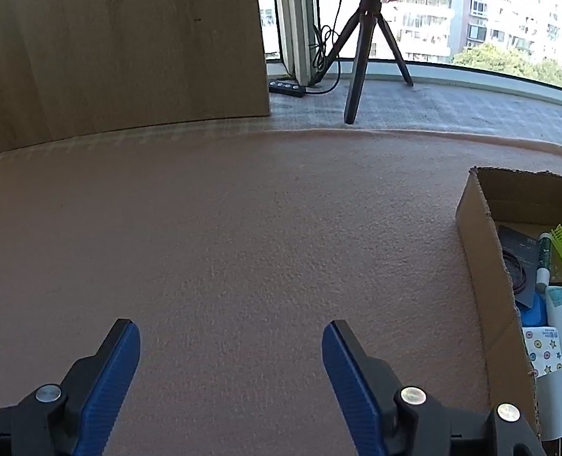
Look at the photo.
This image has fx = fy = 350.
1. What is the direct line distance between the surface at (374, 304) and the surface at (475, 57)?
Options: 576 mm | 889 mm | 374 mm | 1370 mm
576 mm
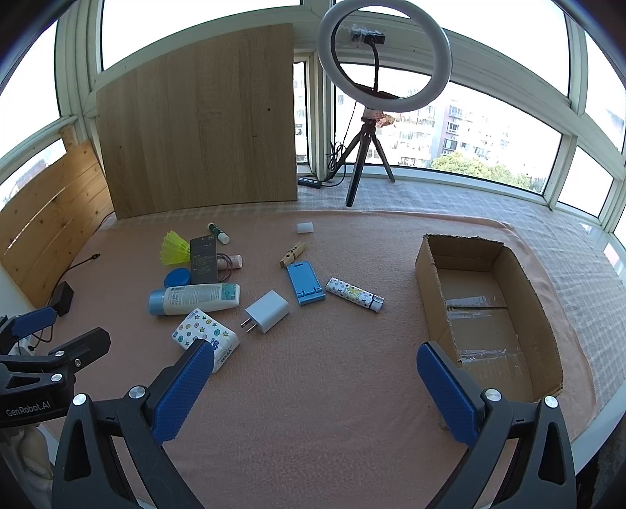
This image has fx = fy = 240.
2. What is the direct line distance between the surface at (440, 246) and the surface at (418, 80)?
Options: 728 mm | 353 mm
353 mm
